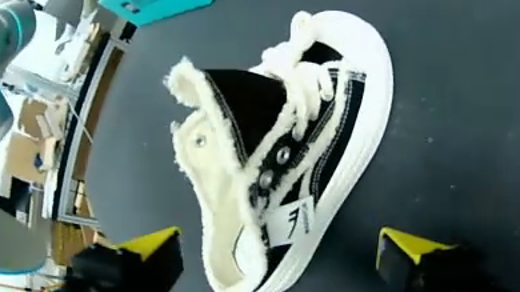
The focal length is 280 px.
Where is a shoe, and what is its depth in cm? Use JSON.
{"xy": [278, 142], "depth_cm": 15.9}
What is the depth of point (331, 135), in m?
0.185
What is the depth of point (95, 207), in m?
0.525
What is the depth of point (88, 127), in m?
1.150
